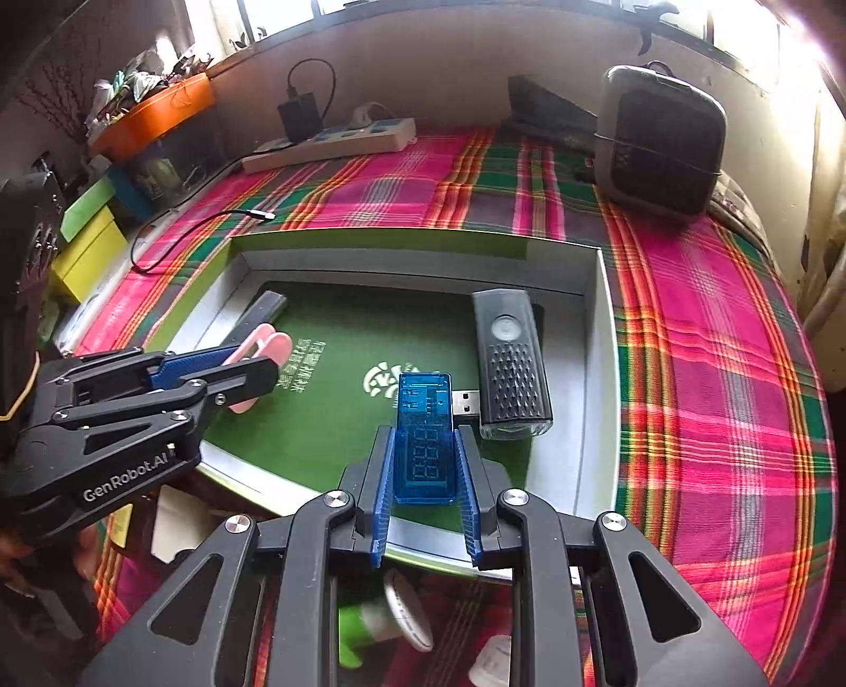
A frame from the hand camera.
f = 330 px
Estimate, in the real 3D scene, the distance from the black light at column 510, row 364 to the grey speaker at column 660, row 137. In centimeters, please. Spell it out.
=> twenty-three centimetres
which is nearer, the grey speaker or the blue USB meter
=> the blue USB meter
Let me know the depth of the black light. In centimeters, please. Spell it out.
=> twelve centimetres
